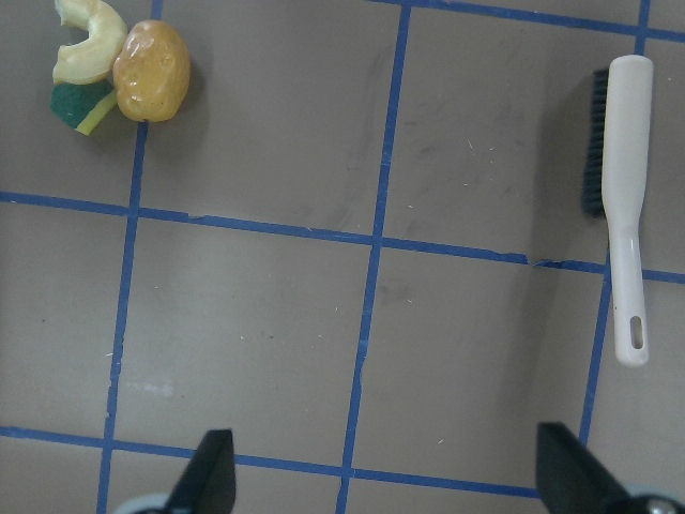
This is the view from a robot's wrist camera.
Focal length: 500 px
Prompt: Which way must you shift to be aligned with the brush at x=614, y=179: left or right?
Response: right

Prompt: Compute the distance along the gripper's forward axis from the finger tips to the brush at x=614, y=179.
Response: ~11.6 inches

